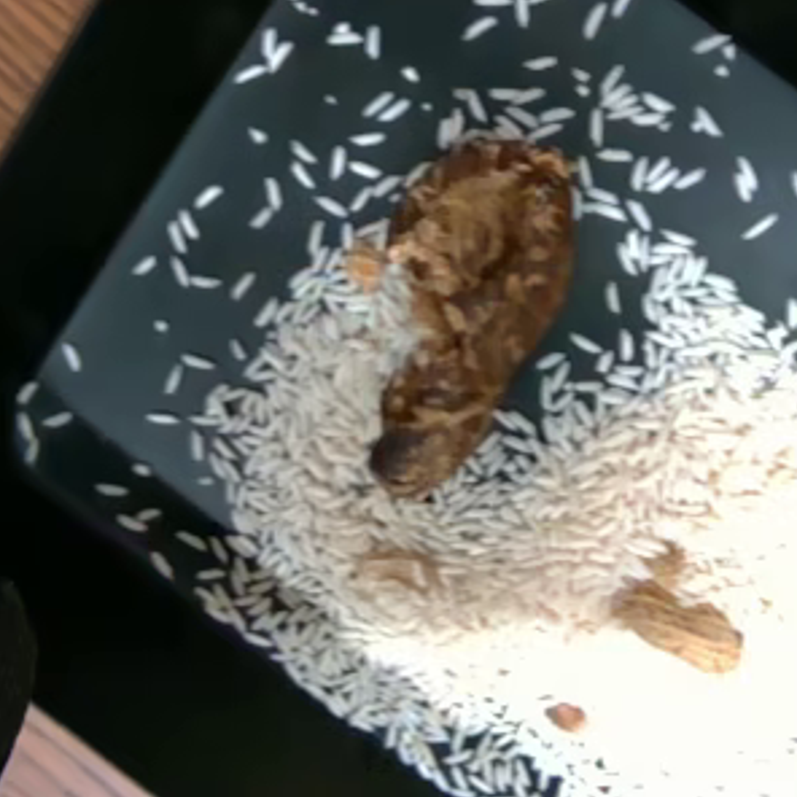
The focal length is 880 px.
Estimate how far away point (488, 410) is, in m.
0.157
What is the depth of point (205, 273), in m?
0.185
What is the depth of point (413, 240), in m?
0.157
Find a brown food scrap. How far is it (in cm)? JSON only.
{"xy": [483, 227], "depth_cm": 15.5}
